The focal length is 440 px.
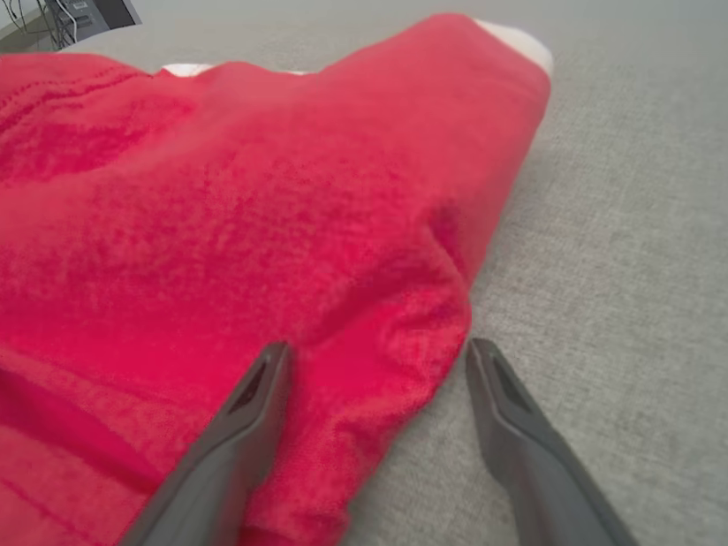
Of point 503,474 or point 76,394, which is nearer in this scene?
point 503,474

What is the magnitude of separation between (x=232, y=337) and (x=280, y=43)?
258mm

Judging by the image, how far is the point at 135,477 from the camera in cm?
9.4

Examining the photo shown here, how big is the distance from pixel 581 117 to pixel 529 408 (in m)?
0.124

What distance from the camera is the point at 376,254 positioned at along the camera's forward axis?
99 millimetres

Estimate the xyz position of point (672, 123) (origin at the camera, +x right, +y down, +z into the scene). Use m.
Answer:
(0.104, -0.050, 0.147)

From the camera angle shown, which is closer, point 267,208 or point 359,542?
point 359,542

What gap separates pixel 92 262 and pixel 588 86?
0.602 ft

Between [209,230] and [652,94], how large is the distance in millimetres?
163

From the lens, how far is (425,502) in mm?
84

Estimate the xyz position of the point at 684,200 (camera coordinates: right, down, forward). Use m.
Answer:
(0.089, -0.020, 0.121)

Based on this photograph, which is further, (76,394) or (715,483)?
(76,394)

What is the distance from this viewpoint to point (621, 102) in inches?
6.41

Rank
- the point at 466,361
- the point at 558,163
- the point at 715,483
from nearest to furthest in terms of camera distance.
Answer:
the point at 715,483, the point at 466,361, the point at 558,163

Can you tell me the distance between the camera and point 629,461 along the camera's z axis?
0.260 feet

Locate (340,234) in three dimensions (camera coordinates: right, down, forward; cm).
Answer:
(-0.6, -0.9, 10.2)

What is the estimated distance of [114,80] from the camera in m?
0.137

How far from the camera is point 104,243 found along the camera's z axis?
109mm

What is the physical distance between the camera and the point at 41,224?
111mm

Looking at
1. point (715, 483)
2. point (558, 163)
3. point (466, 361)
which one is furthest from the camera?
point (558, 163)

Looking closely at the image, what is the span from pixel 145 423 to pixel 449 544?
71 millimetres

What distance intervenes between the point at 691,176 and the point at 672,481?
0.305 ft

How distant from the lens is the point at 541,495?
0.207ft
